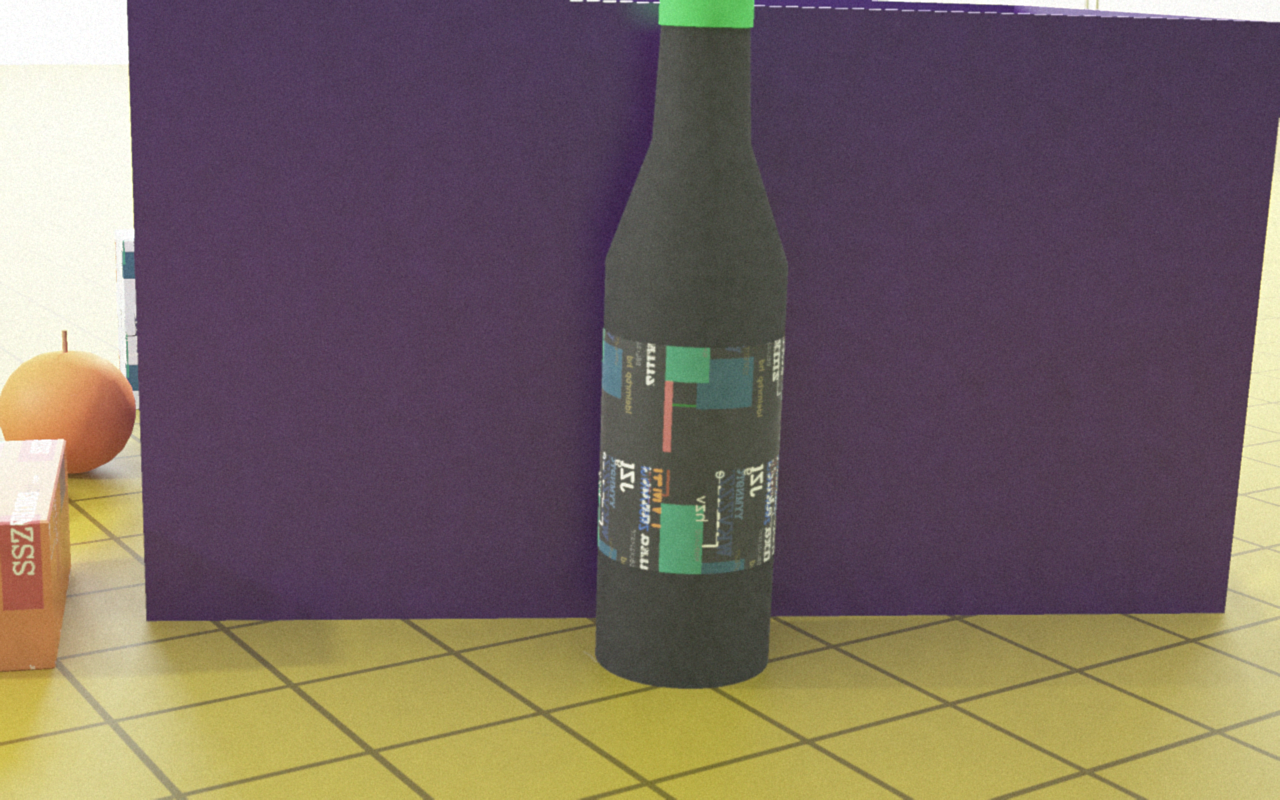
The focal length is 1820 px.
**Are the camera and the surface at (799, 163) less than 160 cm apart? Yes or no?**
yes

**Distance between the surface at (603, 624) and the surface at (670, 404) please**
I get 8.5 cm.

**Tell me the distance from the camera to the bottle at (692, 377).**
Close to 57.6 cm.

**The surface at (1049, 0) vs the surface at (1175, 134), which is nearer the lens?**
The closer one is the surface at (1175, 134).

